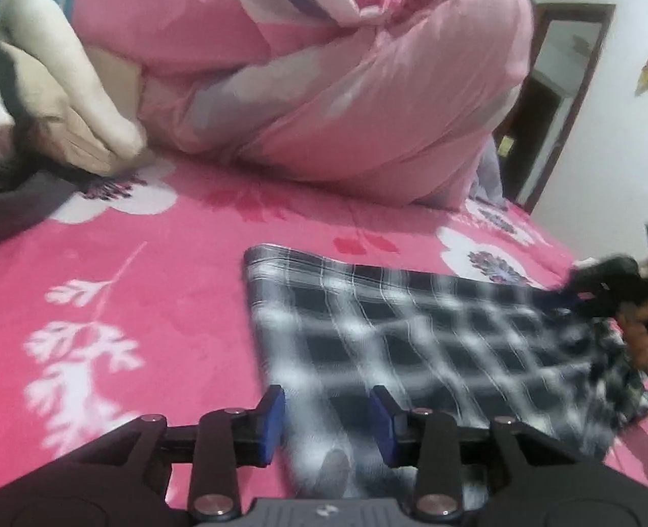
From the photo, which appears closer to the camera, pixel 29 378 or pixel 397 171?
pixel 29 378

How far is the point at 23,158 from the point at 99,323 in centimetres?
19.6

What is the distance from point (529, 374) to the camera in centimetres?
30.7

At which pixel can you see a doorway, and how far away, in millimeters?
[562,94], 2827 millimeters

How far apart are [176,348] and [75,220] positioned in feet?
0.645

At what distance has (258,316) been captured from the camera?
25.6cm

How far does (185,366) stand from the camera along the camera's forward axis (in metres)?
0.208

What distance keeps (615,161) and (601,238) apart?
456mm

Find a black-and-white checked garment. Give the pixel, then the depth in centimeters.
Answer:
(424, 343), 30.0 centimeters

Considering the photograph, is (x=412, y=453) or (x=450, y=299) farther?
(x=450, y=299)

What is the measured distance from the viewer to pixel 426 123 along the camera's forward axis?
18.76 inches

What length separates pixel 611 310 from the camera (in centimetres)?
30.7

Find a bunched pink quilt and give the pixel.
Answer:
(349,85)

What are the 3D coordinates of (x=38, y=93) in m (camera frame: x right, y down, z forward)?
(-0.263, -0.168, 0.252)

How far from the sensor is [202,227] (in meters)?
0.379

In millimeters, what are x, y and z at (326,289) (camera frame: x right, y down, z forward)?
(2, 22, 318)

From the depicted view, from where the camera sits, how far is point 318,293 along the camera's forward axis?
0.306 m

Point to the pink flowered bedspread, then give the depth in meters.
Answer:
(145, 304), 0.243 meters

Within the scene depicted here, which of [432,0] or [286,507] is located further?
[432,0]

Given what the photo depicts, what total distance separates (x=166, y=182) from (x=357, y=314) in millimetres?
311

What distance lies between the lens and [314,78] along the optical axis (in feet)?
1.365
